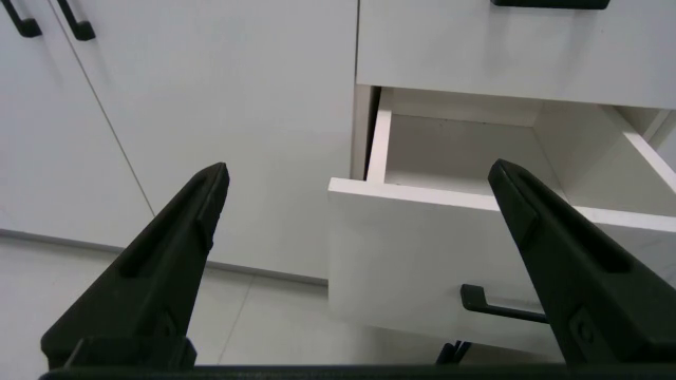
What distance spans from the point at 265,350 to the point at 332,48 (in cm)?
54.8

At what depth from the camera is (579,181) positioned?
500 millimetres

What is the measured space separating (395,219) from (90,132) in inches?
20.30

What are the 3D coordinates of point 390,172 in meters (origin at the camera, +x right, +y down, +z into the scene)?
(0.085, -0.036, 0.559)

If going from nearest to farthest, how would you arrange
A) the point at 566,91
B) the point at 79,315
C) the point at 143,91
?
the point at 79,315 < the point at 566,91 < the point at 143,91

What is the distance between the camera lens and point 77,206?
2.182 ft

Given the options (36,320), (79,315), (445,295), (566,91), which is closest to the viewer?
(79,315)

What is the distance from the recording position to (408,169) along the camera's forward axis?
0.564 metres

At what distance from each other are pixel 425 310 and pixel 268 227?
332mm

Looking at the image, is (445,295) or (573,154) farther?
(573,154)

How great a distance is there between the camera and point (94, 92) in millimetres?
490

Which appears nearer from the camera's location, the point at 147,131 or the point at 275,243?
the point at 147,131

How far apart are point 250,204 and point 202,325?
30.0cm

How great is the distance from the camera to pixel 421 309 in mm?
361

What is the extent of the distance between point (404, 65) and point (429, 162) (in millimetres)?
223

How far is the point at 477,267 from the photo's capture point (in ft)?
1.005

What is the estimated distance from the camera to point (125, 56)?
0.443 m

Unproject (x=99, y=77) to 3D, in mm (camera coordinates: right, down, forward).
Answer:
(-324, -160, 469)

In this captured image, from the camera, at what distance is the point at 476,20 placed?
35.3 centimetres

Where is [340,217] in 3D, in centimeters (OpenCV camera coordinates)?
(0.3, 1.9, 28.4)

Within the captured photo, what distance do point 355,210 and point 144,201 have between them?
50.0cm

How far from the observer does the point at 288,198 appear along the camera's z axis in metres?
0.558

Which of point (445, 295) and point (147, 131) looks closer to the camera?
point (445, 295)
